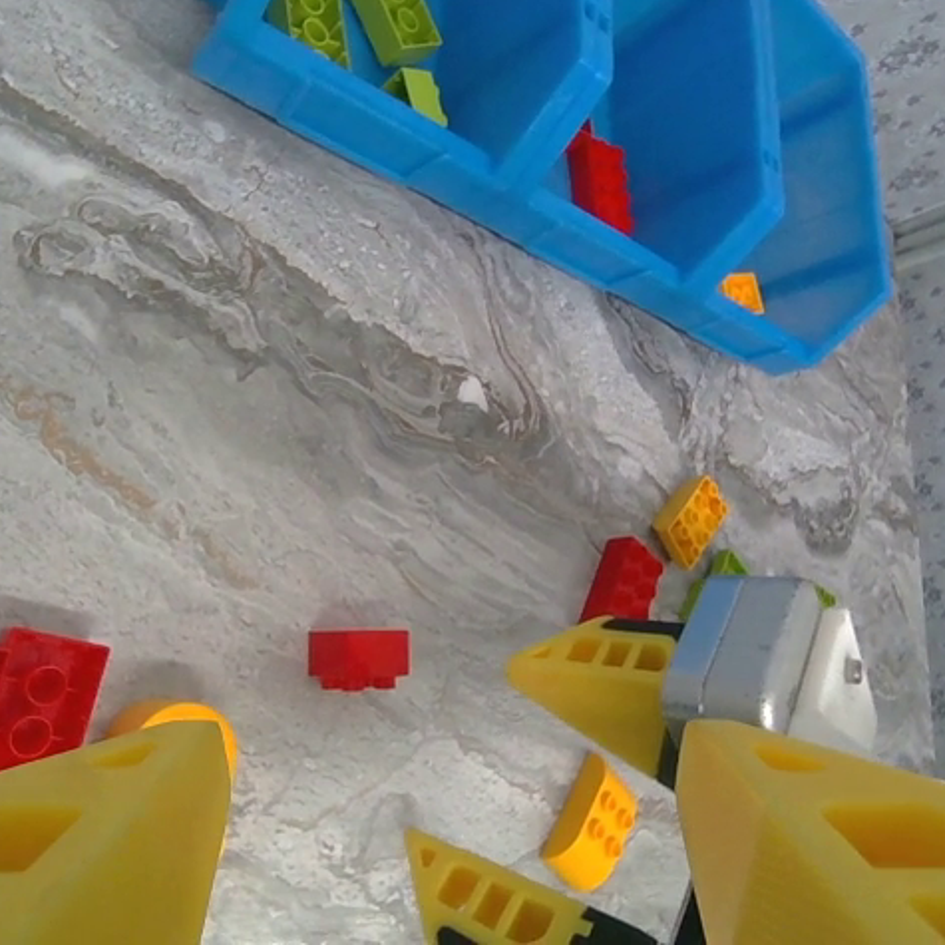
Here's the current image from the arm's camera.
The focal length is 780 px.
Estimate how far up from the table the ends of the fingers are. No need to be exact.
230 mm

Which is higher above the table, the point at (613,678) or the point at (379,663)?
the point at (613,678)

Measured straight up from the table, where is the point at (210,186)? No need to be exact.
0 mm

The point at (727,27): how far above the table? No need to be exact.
95 mm

